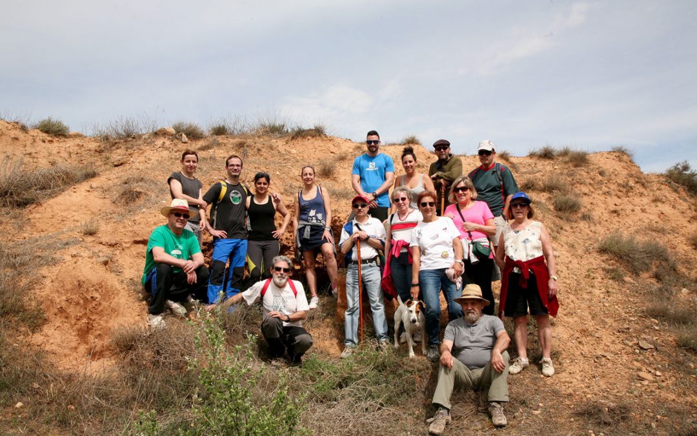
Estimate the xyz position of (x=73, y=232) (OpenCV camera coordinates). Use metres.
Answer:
(-4.22, 0.22, 6.97)

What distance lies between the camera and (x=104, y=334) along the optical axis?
5461mm

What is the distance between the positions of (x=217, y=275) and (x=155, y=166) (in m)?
5.18

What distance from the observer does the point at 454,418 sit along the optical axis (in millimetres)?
4691

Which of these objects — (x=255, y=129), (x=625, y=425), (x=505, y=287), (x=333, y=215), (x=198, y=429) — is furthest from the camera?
(x=255, y=129)

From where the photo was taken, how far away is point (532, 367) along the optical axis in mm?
5406

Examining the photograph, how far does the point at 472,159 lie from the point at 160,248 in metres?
9.77

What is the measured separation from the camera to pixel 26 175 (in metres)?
8.97

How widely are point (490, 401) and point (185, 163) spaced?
4888mm

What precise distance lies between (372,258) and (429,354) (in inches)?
54.6

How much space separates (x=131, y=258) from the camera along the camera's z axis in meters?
6.70

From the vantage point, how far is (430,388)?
5.18m

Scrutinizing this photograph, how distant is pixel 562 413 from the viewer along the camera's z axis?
4.73 meters

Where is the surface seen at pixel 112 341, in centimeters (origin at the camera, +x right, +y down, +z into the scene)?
(-272, 142, 524)

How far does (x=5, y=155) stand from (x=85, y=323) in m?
7.11

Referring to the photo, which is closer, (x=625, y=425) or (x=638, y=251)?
(x=625, y=425)

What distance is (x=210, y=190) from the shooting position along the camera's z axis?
642 cm

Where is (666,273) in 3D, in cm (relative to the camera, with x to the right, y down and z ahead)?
(577, 101, 823)

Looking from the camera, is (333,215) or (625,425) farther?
(333,215)

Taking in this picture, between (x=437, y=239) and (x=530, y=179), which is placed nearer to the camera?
(x=437, y=239)

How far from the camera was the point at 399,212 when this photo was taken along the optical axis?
5707 millimetres

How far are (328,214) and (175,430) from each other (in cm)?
333

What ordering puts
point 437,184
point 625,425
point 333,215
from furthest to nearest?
point 333,215, point 437,184, point 625,425
